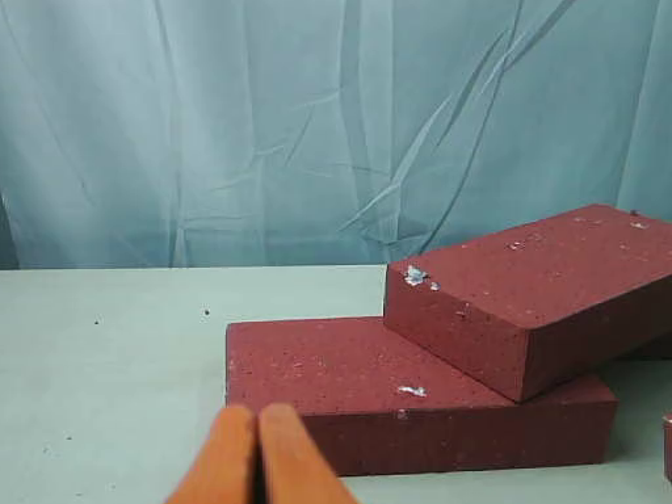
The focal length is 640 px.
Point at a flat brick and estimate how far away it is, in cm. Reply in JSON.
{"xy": [357, 379], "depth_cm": 41.7}
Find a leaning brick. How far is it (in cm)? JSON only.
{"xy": [541, 294], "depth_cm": 40.9}
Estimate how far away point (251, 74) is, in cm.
64.5
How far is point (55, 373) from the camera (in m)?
0.52
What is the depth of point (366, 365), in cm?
43.3
